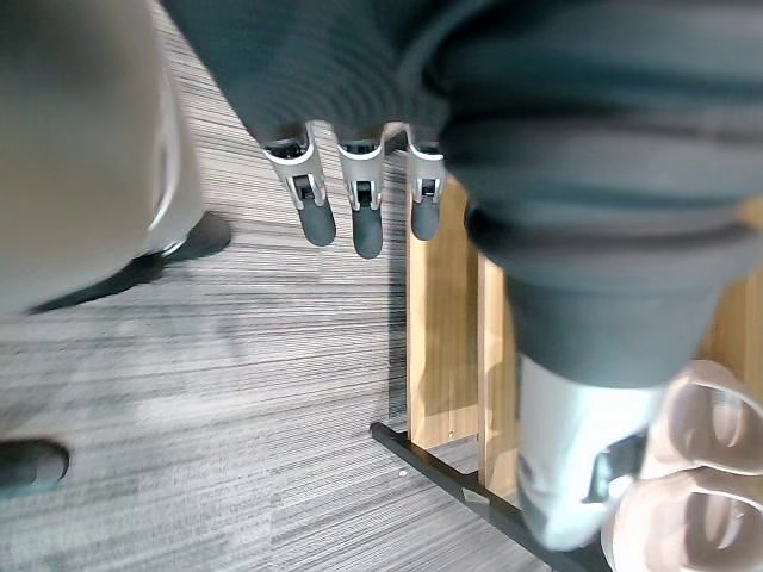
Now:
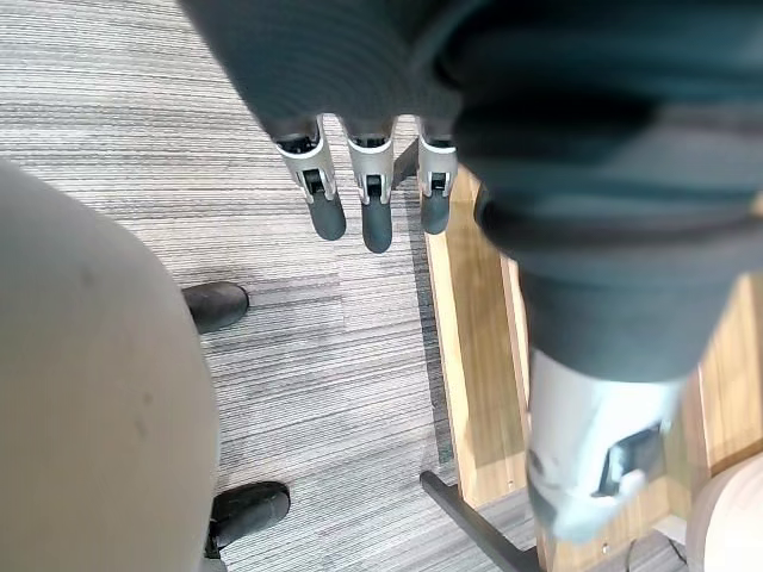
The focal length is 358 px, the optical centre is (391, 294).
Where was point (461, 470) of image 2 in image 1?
[413, 417]
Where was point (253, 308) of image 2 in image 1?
[235, 244]
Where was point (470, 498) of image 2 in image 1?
[417, 441]
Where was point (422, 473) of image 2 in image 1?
[373, 424]
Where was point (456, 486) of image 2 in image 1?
[405, 433]
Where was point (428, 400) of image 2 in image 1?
[386, 359]
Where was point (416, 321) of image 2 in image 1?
[385, 285]
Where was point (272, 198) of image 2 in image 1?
hidden
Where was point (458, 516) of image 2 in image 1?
[405, 456]
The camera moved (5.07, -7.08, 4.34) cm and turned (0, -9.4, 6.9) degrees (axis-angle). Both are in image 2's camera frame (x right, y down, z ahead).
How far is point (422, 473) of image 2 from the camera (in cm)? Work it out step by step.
Match in image 1: (373, 424)
Lens distortion: small
Corrected for the turn = (373, 424) rotated by (0, 9.4, -6.9) degrees = (448, 423)
Disparity in y = 423 - 473 = -50 px
Pixels from centre = 423 - 294 = 129 px
Depth = (focal length * move down - pixels from centre * move ahead) / disparity = (358 * (-7.08) - 129 * 4.34) / (-50) = (-2534.64 - 559.86) / (-50) = -3094.5 / (-50) = 61.9 cm
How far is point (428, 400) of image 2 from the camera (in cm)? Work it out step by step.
Match in image 1: (386, 359)
Lens distortion: small
Corrected for the turn = (386, 359) rotated by (0, 9.4, -6.9) degrees = (453, 356)
Disparity in y = 356 - 400 = -44 px
Pixels from centre = 356 - 294 = 62 px
Depth = (focal length * move down - pixels from centre * move ahead) / disparity = (358 * (-7.08) - 62 * 4.34) / (-44) = (-2534.64 - 269.08) / (-44) = -2803.72 / (-44) = 63.7 cm
